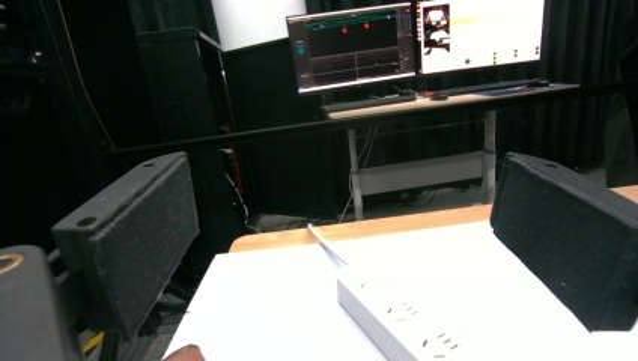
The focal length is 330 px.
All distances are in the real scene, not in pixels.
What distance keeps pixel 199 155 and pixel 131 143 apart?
11.45 inches

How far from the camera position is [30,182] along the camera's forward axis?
1026 millimetres

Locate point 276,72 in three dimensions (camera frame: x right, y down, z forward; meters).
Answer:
(-0.255, -0.641, 1.939)

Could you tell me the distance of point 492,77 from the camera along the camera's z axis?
7.008ft

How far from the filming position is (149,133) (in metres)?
1.24

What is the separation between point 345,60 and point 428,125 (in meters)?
0.88

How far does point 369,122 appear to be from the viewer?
1.17 metres

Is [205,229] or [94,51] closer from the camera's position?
[94,51]

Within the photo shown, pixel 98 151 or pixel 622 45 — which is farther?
pixel 622 45

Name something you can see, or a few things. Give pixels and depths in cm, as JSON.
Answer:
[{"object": "strip", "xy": [399, 319], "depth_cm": 26.4}]

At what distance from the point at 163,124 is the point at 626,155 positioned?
1.97m

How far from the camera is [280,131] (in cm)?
114.5

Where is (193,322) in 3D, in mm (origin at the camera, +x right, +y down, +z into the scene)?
(-132, 149, 341)

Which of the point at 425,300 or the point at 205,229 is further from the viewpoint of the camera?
the point at 205,229

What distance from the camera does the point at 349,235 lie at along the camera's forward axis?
50.2 cm

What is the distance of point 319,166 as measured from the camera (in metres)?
2.07

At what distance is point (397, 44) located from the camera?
167.9 centimetres

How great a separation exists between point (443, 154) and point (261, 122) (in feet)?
4.20
